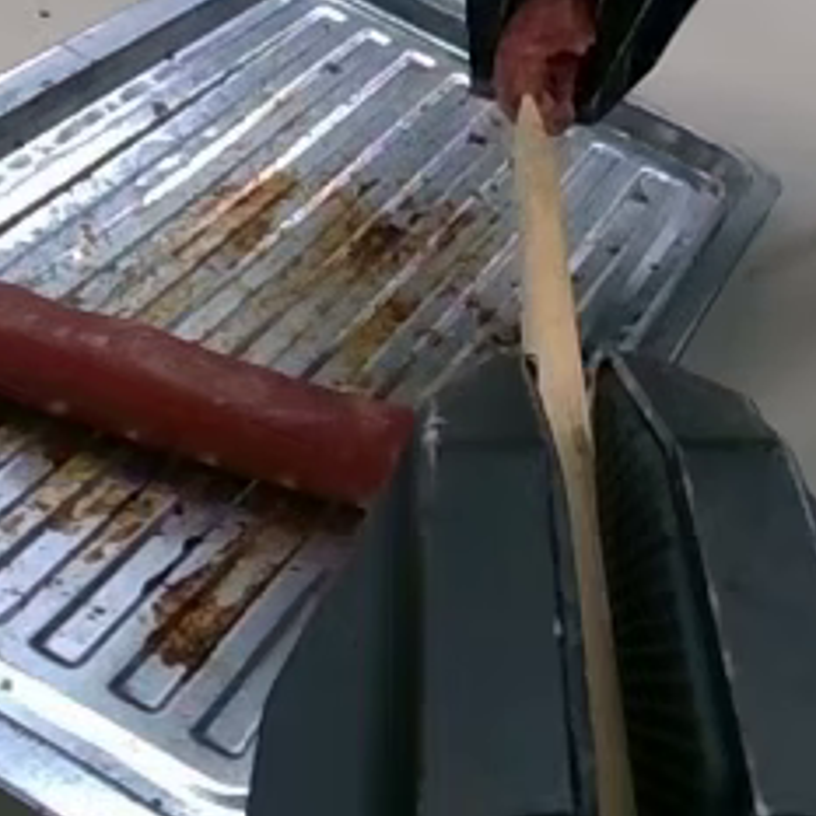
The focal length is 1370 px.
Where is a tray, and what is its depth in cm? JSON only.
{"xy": [253, 162], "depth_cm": 27.3}
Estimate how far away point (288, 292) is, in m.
0.242
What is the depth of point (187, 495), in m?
0.200
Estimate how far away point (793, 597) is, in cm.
6.8
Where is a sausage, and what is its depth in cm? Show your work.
Position in the image: (145, 383)
Opposite edges: (128, 437), (161, 333)
Size in pixels = sqrt((161 - 128)^2 + (437 - 333)^2) = 109 px
True size: about 1.6 cm
Distance from the camera = focal length * true size / size in pixels = 1370 * 1.6 / 109 = 20.1 cm
